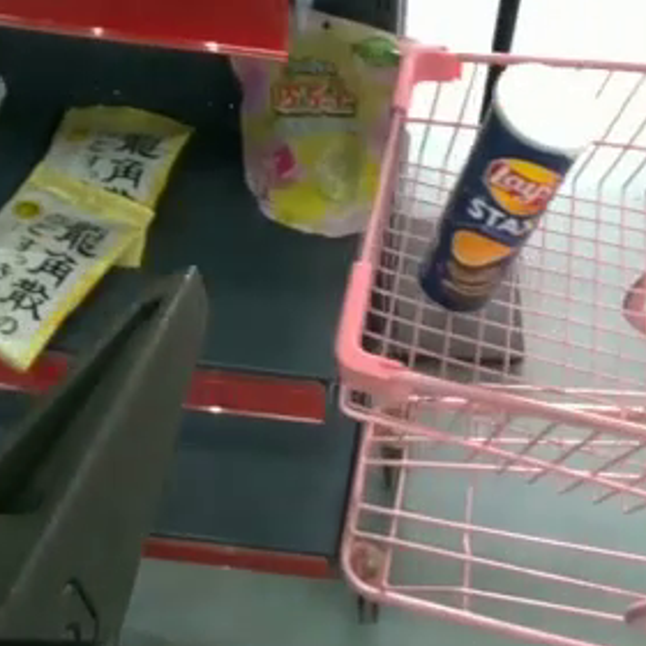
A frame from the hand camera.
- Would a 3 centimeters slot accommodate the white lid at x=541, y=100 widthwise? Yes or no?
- No
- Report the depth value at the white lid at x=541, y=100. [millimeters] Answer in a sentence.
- The white lid at x=541, y=100 lies at roughly 465 millimeters from the camera.
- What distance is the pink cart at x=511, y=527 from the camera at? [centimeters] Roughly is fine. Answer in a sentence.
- The distance from the camera to the pink cart at x=511, y=527 is 114 centimeters.
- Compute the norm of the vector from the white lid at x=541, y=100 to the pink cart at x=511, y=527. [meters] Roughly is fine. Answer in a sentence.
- The distance separating the white lid at x=541, y=100 and the pink cart at x=511, y=527 is roughly 0.81 meters.
